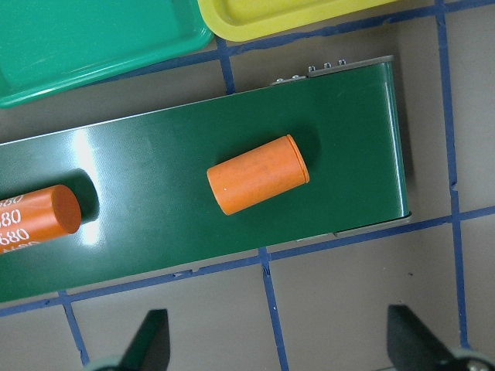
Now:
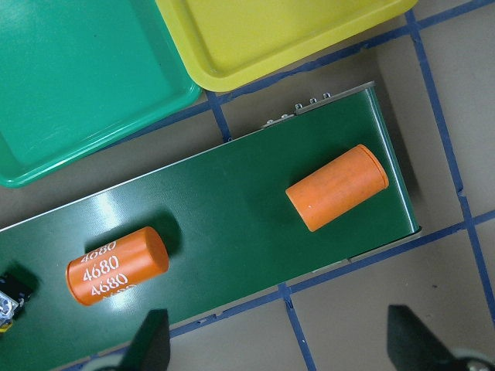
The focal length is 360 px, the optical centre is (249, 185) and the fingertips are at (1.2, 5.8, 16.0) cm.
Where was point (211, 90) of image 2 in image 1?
[223, 37]
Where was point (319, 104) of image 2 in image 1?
[332, 70]
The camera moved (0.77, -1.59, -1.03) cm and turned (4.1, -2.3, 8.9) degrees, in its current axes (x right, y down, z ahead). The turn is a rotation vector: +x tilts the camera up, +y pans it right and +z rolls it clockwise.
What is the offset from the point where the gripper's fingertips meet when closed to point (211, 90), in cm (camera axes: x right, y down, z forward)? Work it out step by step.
Match in image 1: (223, 37)
Lens distortion: small
With the camera's turn undone = (223, 37) rotated by (-4.1, 2.3, -8.9) degrees = (218, 71)
Shift in y = 71 - 90 = -19 px
Pixels from centre = 71 - 185 = -114 px
Depth = (focal length * move down - pixels from centre * move ahead) / shift = (360 * (-1.59) - (-114) * (-1.03)) / (-19) = (-572.4 - 117.42) / (-19) = -689.82 / (-19) = 36.3 cm
Right of the camera = (x - centre x) * depth / focal length = (211 - 249) * 36.3 / 360 = -3.8 cm
Down from the camera = (y - centre y) * depth / focal length = (90 - 185) * 36.3 / 360 = -9.6 cm
From the fingertips = (right, down, depth) - fingertips = (-3.8, -9.6, 36.3) - (1.2, 5.8, 16.0) = (-5.0, -15.4, 20.3) cm
Between the fingers? no
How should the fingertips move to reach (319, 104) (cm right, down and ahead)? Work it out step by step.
Match in image 1: (332, 70)
Lens distortion: small
With the camera's turn undone = (332, 70) rotated by (-4.1, 2.3, -8.9) degrees = (329, 84)
Shift in y = 84 - 104 = -20 px
Pixels from centre = 84 - 185 = -101 px
Depth = (focal length * move down - pixels from centre * move ahead) / shift = (360 * (-1.59) - (-101) * (-1.03)) / (-20) = (-572.4 - 104.03) / (-20) = -676.43 / (-20) = 33.8 cm
Right of the camera = (x - centre x) * depth / focal length = (319 - 249) * 33.8 / 360 = 6.6 cm
Down from the camera = (y - centre y) * depth / focal length = (104 - 185) * 33.8 / 360 = -7.6 cm
From the fingertips = (right, down, depth) - fingertips = (6.6, -7.6, 33.8) - (1.2, 5.8, 16.0) = (5.4, -13.4, 17.8) cm
Between the fingers? no
